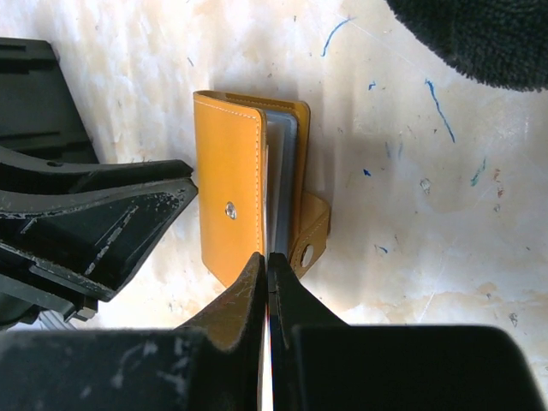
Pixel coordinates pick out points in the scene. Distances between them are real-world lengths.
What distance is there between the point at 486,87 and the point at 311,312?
0.10m

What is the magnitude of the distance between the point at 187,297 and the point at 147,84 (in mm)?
165

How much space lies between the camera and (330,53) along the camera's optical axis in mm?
157

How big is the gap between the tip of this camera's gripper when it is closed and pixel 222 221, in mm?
51

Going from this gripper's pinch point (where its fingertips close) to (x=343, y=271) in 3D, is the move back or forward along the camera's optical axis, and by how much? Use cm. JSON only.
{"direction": "forward", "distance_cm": 3.1}

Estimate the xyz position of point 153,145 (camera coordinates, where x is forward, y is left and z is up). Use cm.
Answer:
(27.8, 9.0, 4.4)

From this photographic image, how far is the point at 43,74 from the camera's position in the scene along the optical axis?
0.36 m

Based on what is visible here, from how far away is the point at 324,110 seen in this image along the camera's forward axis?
165mm

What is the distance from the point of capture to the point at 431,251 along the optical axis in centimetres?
14.6

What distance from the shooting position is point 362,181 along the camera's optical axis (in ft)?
0.53

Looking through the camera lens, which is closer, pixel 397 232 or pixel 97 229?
pixel 397 232

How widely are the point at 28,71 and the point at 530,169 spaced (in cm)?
40.7

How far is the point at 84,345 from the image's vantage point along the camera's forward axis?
33 millimetres

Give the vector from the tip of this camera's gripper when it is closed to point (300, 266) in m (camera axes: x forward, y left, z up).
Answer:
(0.025, -0.014, -0.007)

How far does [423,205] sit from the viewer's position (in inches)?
5.67

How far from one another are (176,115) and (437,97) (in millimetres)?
171

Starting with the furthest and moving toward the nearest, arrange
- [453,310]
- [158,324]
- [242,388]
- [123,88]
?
[158,324] → [123,88] → [453,310] → [242,388]

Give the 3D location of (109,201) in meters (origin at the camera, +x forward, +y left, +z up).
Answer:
(0.199, 0.088, 0.002)

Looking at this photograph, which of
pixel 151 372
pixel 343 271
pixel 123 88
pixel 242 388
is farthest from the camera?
pixel 123 88

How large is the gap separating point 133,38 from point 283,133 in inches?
6.68

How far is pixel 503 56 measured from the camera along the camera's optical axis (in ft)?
0.24

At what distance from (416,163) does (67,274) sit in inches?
7.19

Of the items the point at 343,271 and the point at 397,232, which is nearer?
the point at 397,232

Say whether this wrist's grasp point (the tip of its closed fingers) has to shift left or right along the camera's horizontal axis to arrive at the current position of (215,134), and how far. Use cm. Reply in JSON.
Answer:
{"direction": "left", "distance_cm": 2.7}

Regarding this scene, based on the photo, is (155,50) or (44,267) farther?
(155,50)

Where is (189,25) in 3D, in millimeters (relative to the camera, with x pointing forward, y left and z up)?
(216, 49, 105)

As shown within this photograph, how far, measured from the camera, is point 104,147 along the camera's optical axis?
34.0 cm
